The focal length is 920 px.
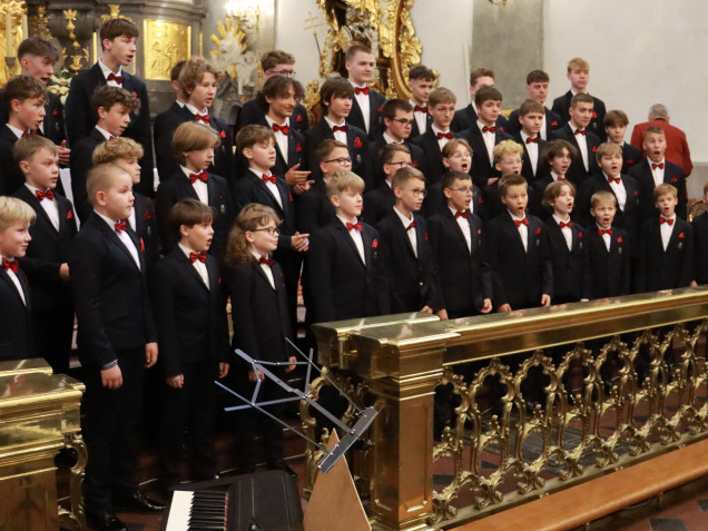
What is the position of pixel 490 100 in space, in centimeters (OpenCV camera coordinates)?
(95, -114, 639)

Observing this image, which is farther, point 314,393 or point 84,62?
point 84,62

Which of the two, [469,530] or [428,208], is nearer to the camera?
[469,530]

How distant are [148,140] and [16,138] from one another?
0.90 metres

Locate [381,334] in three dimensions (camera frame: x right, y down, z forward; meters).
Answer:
(0.11, 0.27, 3.60)

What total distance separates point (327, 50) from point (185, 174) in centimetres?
791

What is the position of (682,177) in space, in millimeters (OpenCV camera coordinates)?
(2514, -676, 6912)

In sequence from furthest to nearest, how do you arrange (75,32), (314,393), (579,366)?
(75,32) → (579,366) → (314,393)

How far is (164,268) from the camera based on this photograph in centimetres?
433

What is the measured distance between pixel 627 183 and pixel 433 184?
1.60 m

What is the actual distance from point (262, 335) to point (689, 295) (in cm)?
228

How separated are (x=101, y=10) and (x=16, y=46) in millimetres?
1712

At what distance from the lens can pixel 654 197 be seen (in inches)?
266

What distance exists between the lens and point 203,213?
4284 millimetres

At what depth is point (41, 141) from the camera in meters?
4.31

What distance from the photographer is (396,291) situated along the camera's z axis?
510cm

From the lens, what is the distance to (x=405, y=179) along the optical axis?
5.02 metres

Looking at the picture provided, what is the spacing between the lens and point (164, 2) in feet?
50.0

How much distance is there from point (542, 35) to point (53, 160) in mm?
7889

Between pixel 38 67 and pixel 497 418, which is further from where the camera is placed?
pixel 38 67

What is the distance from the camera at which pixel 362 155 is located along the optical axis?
19.4 feet

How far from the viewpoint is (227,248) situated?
446cm

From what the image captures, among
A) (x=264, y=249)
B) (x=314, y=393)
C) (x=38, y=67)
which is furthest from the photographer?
(x=38, y=67)
